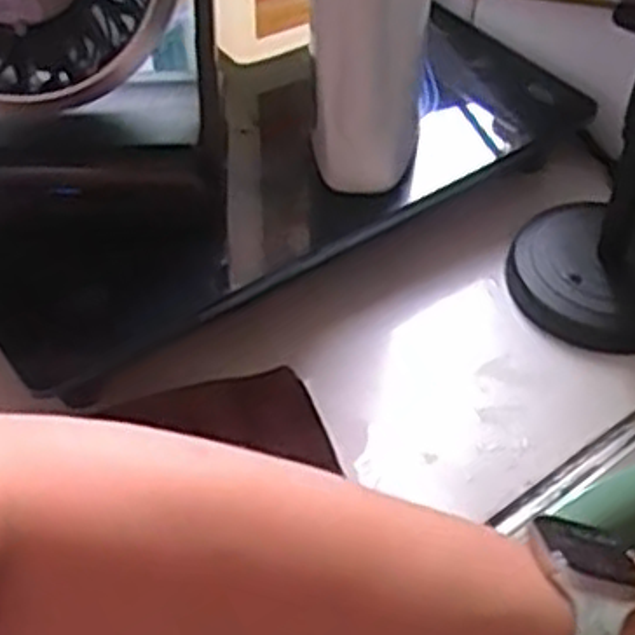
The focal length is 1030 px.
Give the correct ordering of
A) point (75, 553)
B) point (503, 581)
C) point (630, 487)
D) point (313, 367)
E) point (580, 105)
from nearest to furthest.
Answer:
point (75, 553) → point (503, 581) → point (630, 487) → point (313, 367) → point (580, 105)

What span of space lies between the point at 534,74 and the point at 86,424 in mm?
412

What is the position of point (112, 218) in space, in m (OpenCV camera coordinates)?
(-0.104, -0.050, 0.522)

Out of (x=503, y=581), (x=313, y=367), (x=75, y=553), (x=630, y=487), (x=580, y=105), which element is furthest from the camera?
(x=580, y=105)

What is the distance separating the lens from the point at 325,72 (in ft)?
1.71

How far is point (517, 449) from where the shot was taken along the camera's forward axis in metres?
0.50

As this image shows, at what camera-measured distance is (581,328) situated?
54.6 centimetres

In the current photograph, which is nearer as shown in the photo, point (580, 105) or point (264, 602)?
point (264, 602)

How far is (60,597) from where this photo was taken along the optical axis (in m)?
0.30

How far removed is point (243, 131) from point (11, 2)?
0.590 ft

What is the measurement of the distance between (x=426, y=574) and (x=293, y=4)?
1.337ft

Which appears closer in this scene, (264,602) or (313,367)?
(264,602)

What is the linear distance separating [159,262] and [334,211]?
0.345 feet

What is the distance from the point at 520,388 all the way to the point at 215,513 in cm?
26.0

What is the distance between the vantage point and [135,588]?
30.6cm

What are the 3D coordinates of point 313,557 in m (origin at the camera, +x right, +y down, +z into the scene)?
(-0.001, 0.073, 0.316)

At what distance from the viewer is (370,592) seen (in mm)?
321

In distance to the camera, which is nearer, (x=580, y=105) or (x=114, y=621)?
(x=114, y=621)

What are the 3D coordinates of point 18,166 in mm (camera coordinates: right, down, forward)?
(-153, -77, 529)

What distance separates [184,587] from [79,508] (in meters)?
0.04

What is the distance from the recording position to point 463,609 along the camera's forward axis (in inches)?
12.91

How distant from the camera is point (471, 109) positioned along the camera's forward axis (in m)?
0.82

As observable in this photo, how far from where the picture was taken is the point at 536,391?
1.731ft
